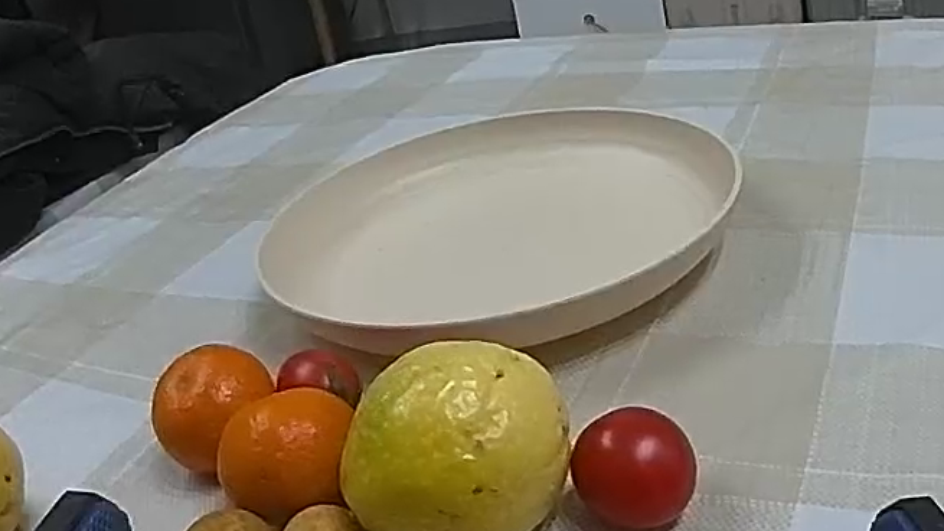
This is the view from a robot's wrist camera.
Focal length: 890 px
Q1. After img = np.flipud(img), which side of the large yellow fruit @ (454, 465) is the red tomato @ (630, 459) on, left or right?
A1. right

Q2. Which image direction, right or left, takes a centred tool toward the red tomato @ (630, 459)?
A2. right

